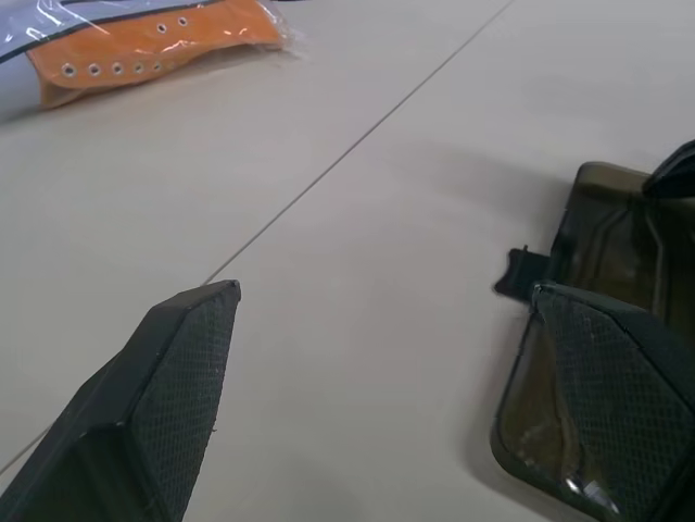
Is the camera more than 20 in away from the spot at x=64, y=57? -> no
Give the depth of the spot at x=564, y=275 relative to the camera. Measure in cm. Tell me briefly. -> Seen from the camera, the spot at x=564, y=275 lies at a depth of 21.3 cm.
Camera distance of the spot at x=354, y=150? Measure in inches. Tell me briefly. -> The spot at x=354, y=150 appears at a camera distance of 11.8 in.
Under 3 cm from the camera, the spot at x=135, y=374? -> no
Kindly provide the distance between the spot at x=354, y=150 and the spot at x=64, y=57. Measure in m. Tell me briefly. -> From the spot at x=354, y=150 to the spot at x=64, y=57 it is 0.223 m.
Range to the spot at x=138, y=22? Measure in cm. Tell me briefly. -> Measured from the camera, the spot at x=138, y=22 is 33.1 cm away.
